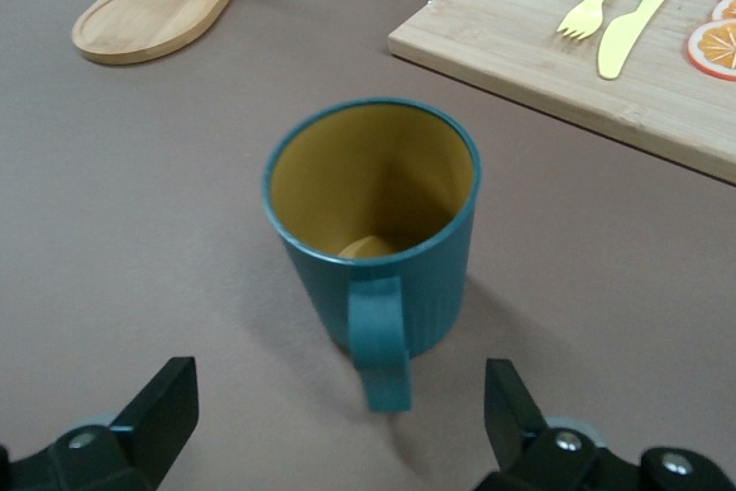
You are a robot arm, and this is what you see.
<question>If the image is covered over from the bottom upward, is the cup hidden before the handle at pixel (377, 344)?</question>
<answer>no</answer>
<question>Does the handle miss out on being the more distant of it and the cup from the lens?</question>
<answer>yes</answer>
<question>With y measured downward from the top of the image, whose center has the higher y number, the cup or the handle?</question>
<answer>the handle</answer>
